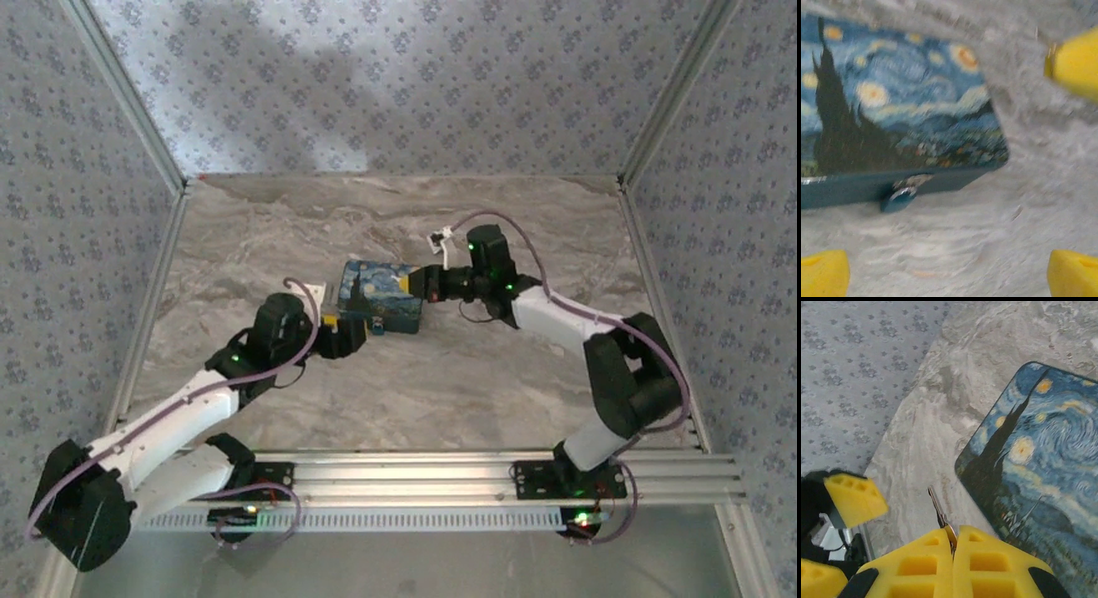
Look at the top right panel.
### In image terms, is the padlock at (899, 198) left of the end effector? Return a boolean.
True

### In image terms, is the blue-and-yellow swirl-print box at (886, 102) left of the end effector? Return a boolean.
True

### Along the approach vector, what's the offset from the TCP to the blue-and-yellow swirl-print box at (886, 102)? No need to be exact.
0.12 m.

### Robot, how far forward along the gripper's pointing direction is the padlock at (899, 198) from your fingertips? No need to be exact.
0.11 m.

